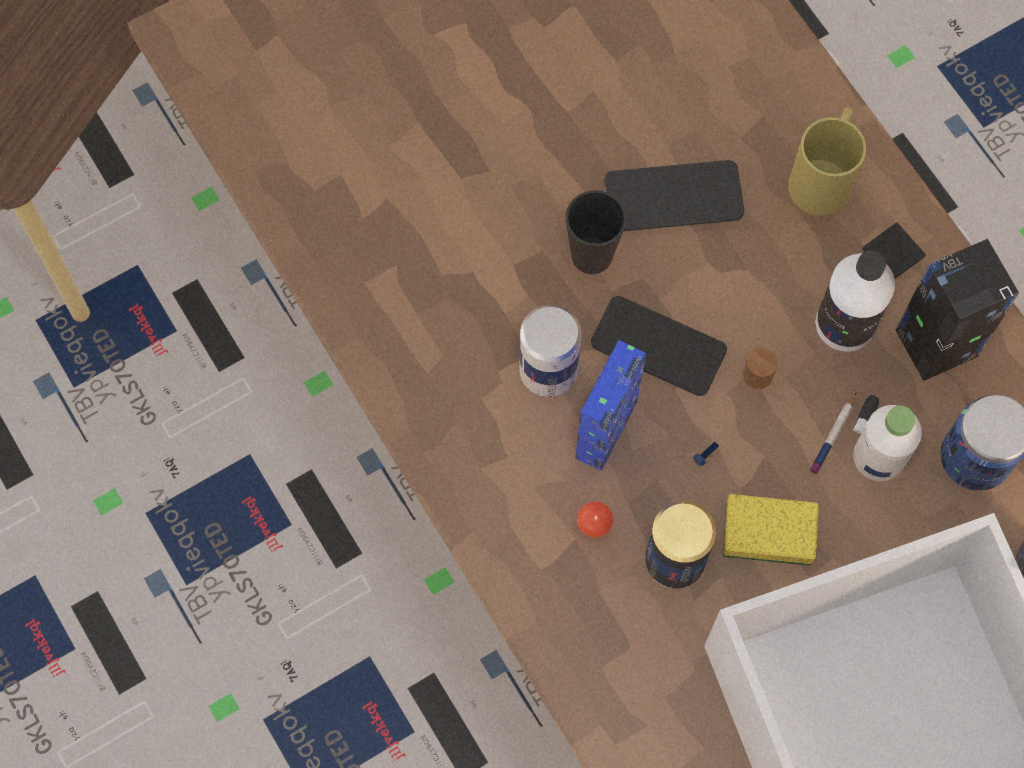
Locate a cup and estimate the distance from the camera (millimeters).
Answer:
[594, 229], 2334 millimeters

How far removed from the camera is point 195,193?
10.632 feet

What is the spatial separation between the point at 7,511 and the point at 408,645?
2.102 ft

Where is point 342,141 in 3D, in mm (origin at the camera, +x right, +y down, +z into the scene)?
(-200, -286, 2396)

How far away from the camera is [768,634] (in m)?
2.198

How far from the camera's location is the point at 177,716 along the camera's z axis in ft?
9.718

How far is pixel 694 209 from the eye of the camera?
2.360 metres

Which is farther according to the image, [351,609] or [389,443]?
[351,609]

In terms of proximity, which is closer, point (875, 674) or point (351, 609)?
point (875, 674)

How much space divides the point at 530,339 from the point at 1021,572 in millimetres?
567

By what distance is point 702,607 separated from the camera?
87.04 inches

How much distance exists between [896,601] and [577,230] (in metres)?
0.547

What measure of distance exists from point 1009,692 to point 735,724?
297 millimetres

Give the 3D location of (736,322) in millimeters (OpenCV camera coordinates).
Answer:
(256, -70, 2322)

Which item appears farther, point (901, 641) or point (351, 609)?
point (351, 609)

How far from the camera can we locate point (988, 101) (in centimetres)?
330.2

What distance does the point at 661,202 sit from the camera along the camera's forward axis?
236.2cm

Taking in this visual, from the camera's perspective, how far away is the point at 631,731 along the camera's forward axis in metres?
2.165
